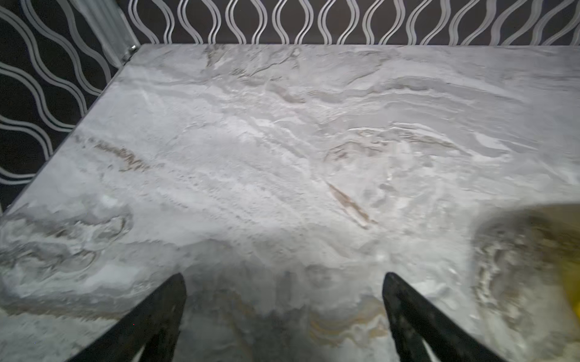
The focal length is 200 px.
Query: Identify whichever of point x=181, y=63 and point x=454, y=107 lies farther from the camera.
Result: It's point x=181, y=63.
Query: Depth reading at point x=219, y=319?
Result: Estimated at 0.134 meters.
Query: What's the z-distance of point x=133, y=117 from the camera?
Result: That's 0.234 meters.
Query: Checking: how far is point x=389, y=195 from my camera right now?
Result: It's roughly 0.186 meters from the lens.
Query: If I'm looking through this camera, how far away is point x=94, y=237?
Result: Looks like 0.158 meters.
Query: Find the distance between point x=202, y=287 and the camera.
Result: Looks like 0.143 meters.
Query: Please give distance of point x=181, y=63 from point x=219, y=319.
Result: About 0.326 meters, straight-line.
